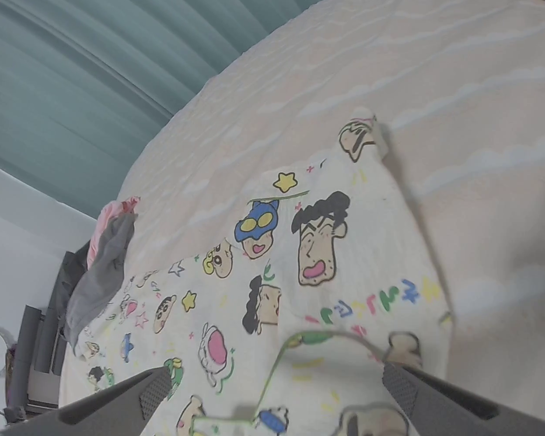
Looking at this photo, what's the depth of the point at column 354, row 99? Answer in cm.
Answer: 21.8 centimeters
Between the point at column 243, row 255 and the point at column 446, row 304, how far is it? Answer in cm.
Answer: 15.6 centimeters
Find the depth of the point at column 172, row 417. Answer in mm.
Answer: 153 millimeters
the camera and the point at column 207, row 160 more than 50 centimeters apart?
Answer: No
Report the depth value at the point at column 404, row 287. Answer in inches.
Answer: 3.9 inches
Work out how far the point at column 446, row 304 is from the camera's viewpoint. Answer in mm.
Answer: 82 millimeters
